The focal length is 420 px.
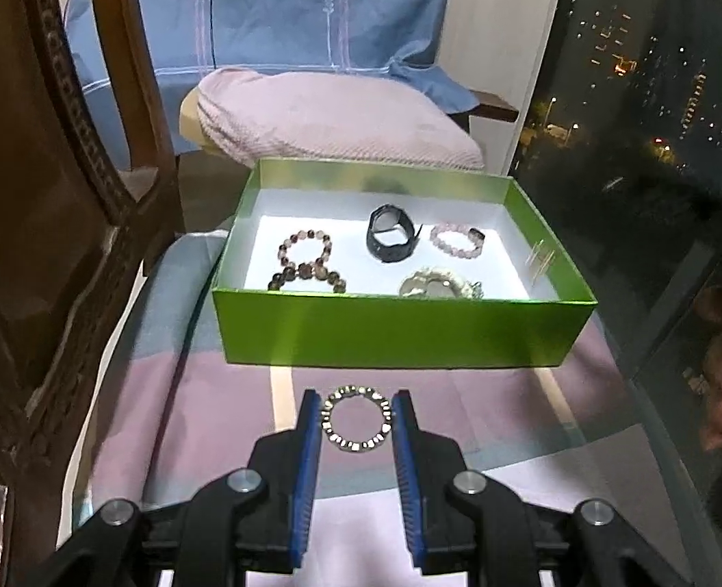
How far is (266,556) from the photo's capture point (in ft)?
0.204

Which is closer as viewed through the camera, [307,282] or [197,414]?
[197,414]

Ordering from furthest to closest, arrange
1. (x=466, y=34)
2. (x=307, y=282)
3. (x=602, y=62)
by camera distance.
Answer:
(x=466, y=34)
(x=602, y=62)
(x=307, y=282)

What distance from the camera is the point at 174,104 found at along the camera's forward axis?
2.474 ft

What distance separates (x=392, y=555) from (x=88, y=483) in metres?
0.172

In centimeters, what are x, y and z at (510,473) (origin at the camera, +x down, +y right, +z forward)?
(11.9, 10.0, 24.9)

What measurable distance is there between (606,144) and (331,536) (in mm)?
1061

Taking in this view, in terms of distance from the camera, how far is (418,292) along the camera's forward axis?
34.4 centimetres

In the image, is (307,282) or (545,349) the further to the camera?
(307,282)

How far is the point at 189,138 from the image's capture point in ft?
1.537

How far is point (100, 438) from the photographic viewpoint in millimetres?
200

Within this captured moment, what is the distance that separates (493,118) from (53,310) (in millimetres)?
982

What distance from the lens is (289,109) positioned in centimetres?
49.1

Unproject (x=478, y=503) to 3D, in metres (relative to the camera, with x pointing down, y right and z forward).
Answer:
(0.041, 0.023, 0.073)

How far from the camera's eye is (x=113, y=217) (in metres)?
0.235

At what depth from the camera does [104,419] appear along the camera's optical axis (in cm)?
21.3

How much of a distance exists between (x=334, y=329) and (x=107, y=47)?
272 millimetres
